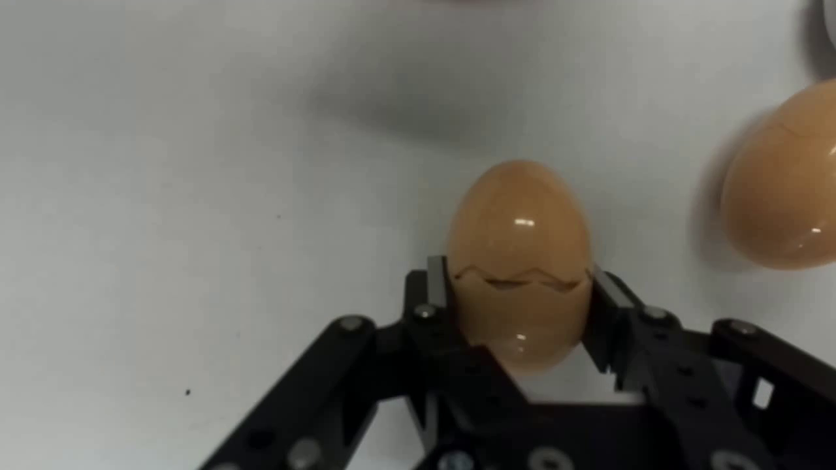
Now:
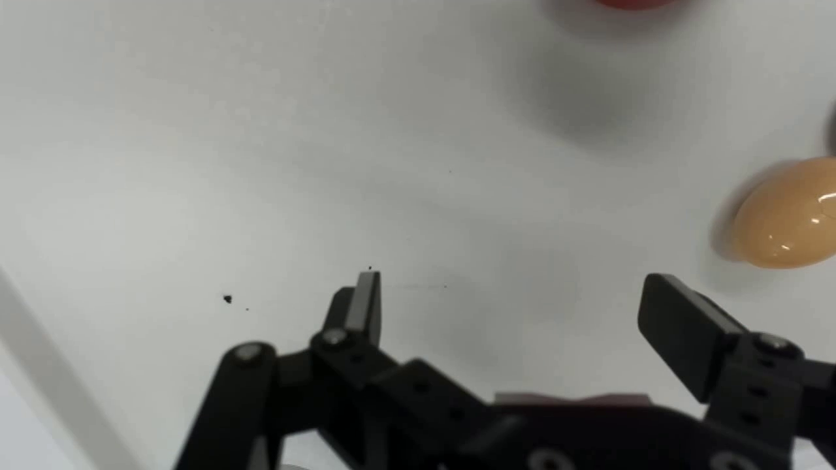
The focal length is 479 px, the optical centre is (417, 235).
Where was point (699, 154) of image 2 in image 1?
[640, 127]
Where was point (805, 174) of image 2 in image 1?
[802, 112]
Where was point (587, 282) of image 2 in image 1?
hidden
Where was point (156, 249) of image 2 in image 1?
out of view
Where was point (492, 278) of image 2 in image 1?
hidden
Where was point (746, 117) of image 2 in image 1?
[688, 64]
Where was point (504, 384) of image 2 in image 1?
out of view
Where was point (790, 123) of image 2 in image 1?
[752, 58]
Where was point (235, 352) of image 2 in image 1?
on the gripper
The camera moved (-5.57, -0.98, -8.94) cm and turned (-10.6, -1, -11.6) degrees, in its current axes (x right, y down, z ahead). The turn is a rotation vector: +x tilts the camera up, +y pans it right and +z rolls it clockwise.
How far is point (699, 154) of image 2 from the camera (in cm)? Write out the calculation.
Match in image 1: (640, 127)
Lens distortion: small
Without the rotation = (640, 127) rotated by (10.6, 1, 11.6) degrees = (690, 80)
Disparity in y = 80 - 154 = -74 px
Pixels from centre = 80 - 235 = -155 px
Depth = (focal length · move down - pixels from centre · move ahead) / disparity = (479 · (-0.98) - (-155) · (-8.94)) / (-74) = (-469.42 - 1385.7) / (-74) = -1855.12 / (-74) = 25.1 cm
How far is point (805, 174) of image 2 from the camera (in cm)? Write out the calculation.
Match in image 1: (802, 112)
Lens distortion: small
Without the rotation = (802, 112) rotated by (10.6, 1, 11.6) degrees = (864, 99)
Disparity in y = 99 - 174 = -75 px
Pixels from centre = 99 - 235 = -136 px
Depth = (focal length · move down - pixels from centre · move ahead) / disparity = (479 · (-0.98) - (-136) · (-8.94)) / (-75) = (-469.42 - 1215.84) / (-75) = -1685.26 / (-75) = 22.5 cm
